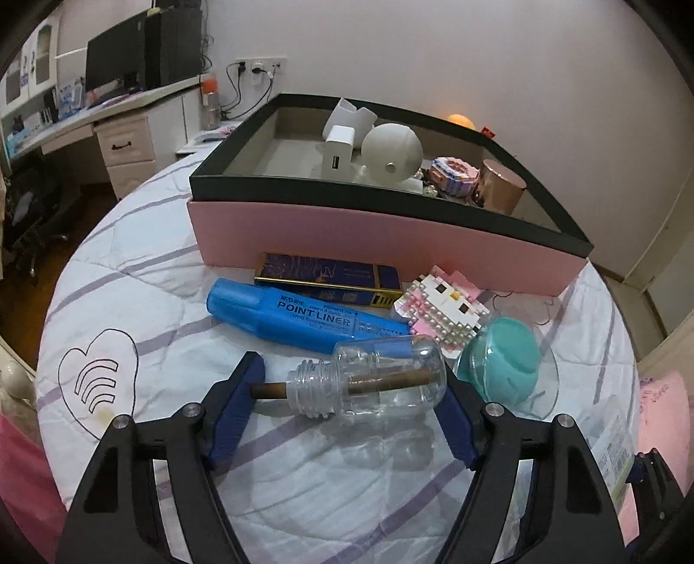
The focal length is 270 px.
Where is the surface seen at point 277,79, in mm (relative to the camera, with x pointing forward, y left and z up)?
(949, 291, 959)

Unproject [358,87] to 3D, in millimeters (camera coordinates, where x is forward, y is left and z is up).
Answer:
(980, -81, 909)

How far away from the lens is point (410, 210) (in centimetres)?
12.6

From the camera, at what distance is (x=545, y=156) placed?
1.074 meters

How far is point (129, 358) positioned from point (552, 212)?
0.332 m

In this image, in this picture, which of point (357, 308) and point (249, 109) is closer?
point (357, 308)

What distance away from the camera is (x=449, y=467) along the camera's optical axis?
0.093 metres

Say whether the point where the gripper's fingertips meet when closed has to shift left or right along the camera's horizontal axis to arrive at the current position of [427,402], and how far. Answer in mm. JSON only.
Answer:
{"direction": "right", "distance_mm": 33}

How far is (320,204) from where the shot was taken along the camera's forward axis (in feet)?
0.404

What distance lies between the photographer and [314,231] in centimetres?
13.4

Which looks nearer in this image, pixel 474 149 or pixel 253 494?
pixel 253 494

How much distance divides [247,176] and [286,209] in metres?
0.025

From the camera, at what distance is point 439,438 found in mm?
102

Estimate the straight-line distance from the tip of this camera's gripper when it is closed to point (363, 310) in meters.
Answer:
0.029

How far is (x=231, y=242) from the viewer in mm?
137

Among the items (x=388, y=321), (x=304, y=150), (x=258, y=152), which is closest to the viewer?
(x=388, y=321)

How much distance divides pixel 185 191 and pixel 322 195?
15.2cm

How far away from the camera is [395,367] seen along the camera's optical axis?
10.1cm

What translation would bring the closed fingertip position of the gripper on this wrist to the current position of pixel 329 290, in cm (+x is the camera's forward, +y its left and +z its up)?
(0.8, 0.5, 3.2)

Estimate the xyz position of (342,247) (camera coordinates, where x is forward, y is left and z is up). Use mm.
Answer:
(142, -1, 20)

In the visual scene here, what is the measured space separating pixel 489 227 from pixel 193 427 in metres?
0.163

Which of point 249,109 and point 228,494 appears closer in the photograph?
point 228,494

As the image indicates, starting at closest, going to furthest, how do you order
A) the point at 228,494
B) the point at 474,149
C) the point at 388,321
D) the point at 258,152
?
the point at 228,494 < the point at 388,321 < the point at 258,152 < the point at 474,149

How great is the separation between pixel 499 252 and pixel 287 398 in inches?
5.61

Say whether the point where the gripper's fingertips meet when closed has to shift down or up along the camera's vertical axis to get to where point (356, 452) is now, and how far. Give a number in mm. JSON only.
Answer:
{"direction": "down", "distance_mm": 34}

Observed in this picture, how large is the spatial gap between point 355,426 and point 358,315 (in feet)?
0.170

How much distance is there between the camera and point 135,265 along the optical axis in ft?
0.446
